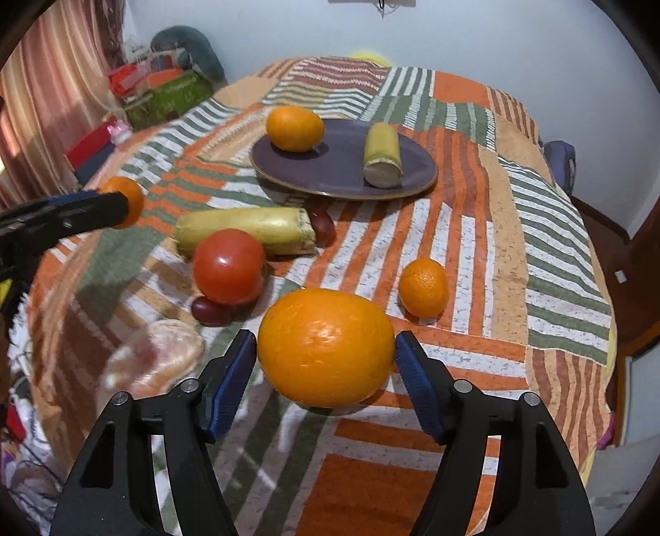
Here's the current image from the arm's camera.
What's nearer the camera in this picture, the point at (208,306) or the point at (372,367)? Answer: The point at (372,367)
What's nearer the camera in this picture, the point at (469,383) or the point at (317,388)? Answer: The point at (469,383)
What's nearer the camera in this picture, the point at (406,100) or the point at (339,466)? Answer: The point at (339,466)
